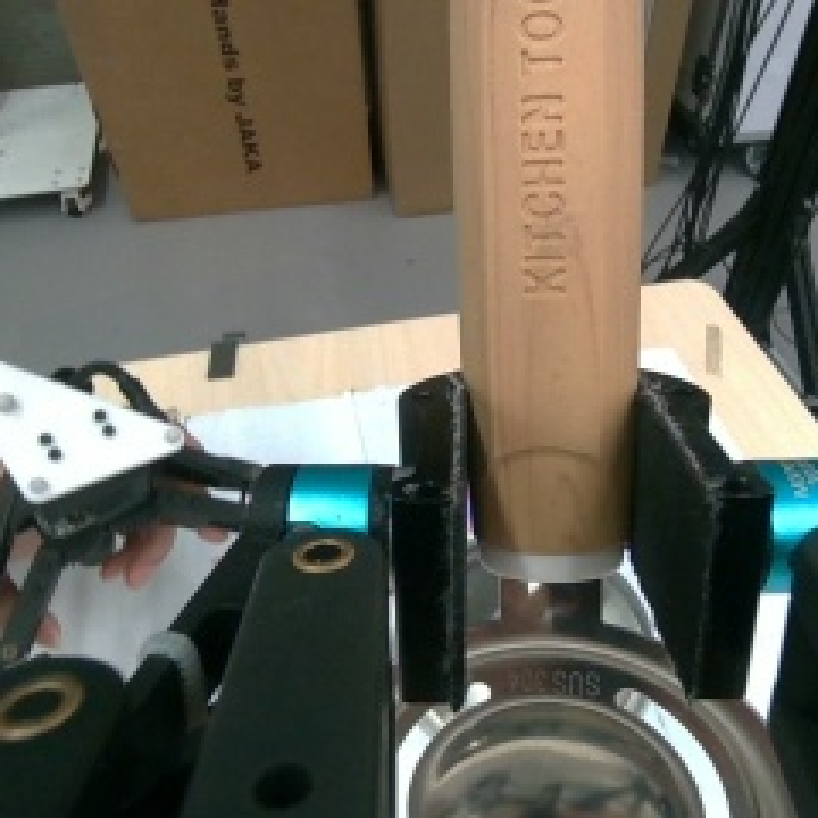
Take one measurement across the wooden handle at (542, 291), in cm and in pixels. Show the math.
Real size ≈ 2.4 cm
Opposite edges: (461, 291), (639, 291)
Size in the image = 639 - 461 = 178 px
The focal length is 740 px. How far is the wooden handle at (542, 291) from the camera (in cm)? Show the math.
Distance from the camera = focal length · real size / size in the image = 740 · 2.4 / 178 = 10.0 cm
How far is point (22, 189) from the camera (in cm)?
183.8
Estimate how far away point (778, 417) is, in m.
0.570
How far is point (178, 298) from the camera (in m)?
1.683
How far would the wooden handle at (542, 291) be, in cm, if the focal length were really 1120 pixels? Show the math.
Distance from the camera = focal length · real size / size in the image = 1120 · 2.4 / 178 = 15.1 cm
